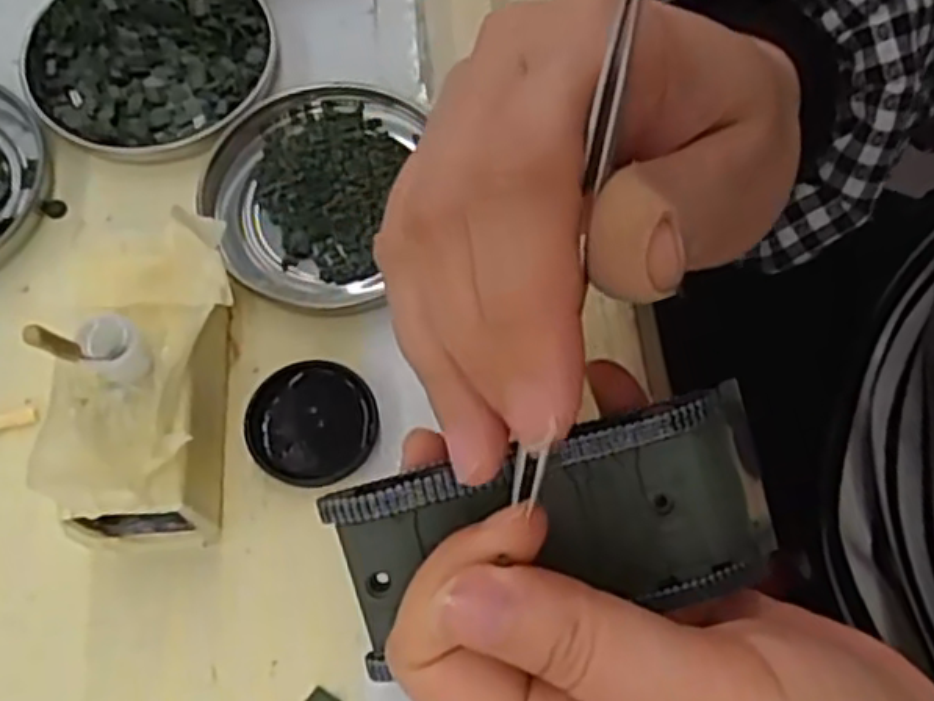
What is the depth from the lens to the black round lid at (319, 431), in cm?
25.9
